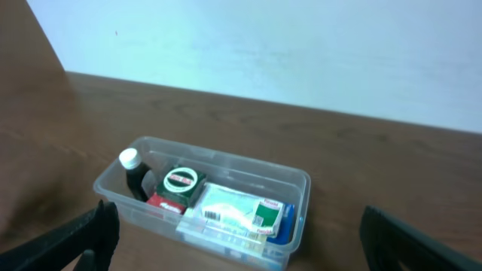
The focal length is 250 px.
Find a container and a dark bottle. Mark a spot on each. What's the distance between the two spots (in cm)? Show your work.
Container: at (265, 179), depth ≈ 40.1 cm
Dark bottle: at (136, 168), depth ≈ 40.1 cm
Gap across the image ≈ 21.3 cm
Depth gap = 40.1 − 40.1 = 0.0 cm
Distance = √(gap across the image² + depth gap²) = √(21.3² + 0.0²) = 21.3 cm
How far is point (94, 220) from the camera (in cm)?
8.3
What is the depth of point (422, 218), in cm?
40.3
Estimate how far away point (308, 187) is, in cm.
36.0
